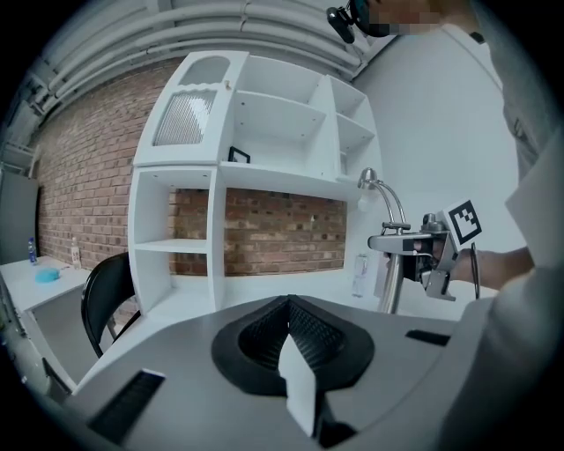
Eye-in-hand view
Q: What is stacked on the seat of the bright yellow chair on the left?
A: The chair is black, not yellow
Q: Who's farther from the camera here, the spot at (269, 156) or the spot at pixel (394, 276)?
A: The spot at (269, 156).
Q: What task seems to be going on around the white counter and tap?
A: Someone using a hand-held gripper near the tap
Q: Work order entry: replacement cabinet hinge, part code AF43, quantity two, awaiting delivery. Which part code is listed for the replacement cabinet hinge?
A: AF43
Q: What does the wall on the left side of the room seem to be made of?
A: Reddish-brown brick
